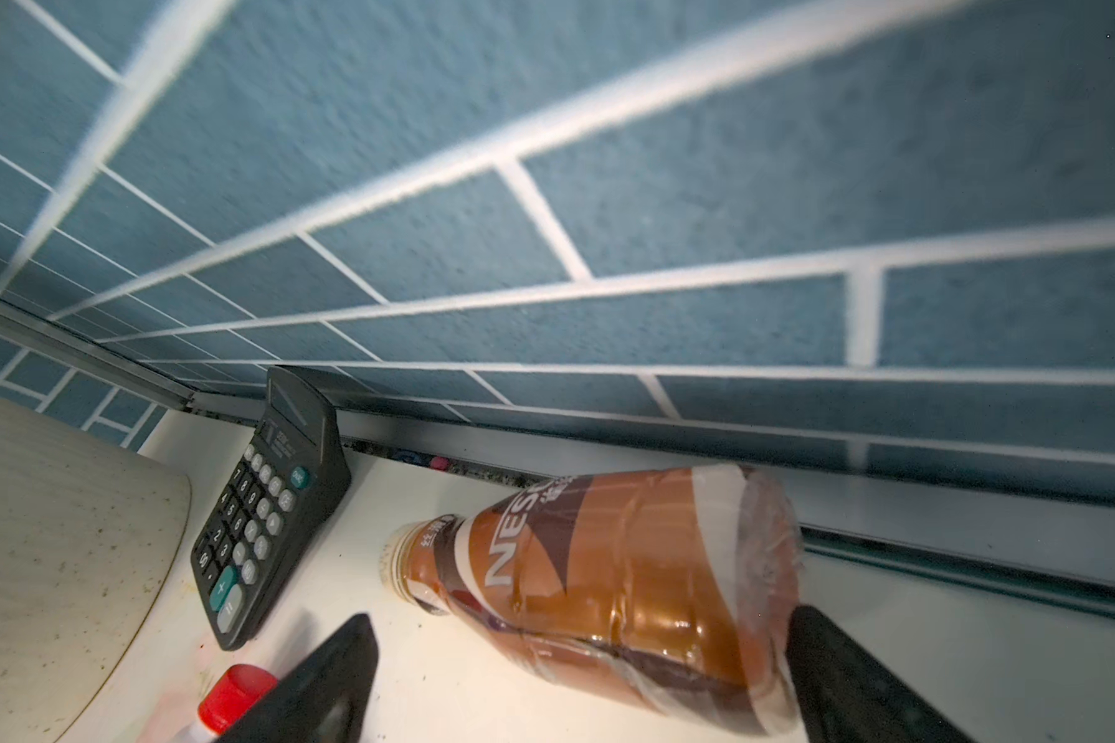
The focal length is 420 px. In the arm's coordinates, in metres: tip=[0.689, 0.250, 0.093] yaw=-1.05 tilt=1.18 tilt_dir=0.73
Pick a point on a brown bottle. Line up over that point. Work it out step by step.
Brown bottle: at (626, 580)
Going straight down, the gripper lands at: (580, 635)
Error right in the picture: about 0.014 m
Error up in the picture: about 0.009 m
Picture right, in the arm's axes = (cos(yaw), sin(yaw)) = (cos(-1.05), sin(-1.05)) = (0.498, -0.867)
Picture up, in the arm's axes = (-sin(yaw), cos(yaw)) = (0.867, 0.498)
Move = error right * picture right + error up * picture up = 0.014 * (0.498, -0.867) + 0.009 * (0.867, 0.498) = (0.015, -0.008) m
Target = tip + move = (0.689, 0.250) + (0.015, -0.008) = (0.704, 0.242) m
Length of the move = sqrt(0.015^2 + (-0.008)^2) = 0.017 m
Lined up already (within 0.02 m)? 0.017 < 0.02, so yes
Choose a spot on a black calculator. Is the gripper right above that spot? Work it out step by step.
Black calculator: at (289, 478)
Going straight down, the gripper lands at: (580, 635)
Error right in the picture: about -0.222 m
Error up in the picture: about 0.107 m
Picture right, in the arm's axes = (cos(yaw), sin(yaw)) = (cos(-1.05), sin(-1.05)) = (0.498, -0.867)
Picture up, in the arm's axes = (-sin(yaw), cos(yaw)) = (0.867, 0.498)
Move = error right * picture right + error up * picture up = -0.222 * (0.498, -0.867) + 0.107 * (0.867, 0.498) = (-0.018, 0.246) m
Target = tip + move = (0.689, 0.250) + (-0.018, 0.246) = (0.671, 0.496) m
Length of the move = sqrt((-0.018)^2 + 0.246^2) = 0.247 m
Lined up (within 0.02 m)? 0.247 >= 0.02, so no
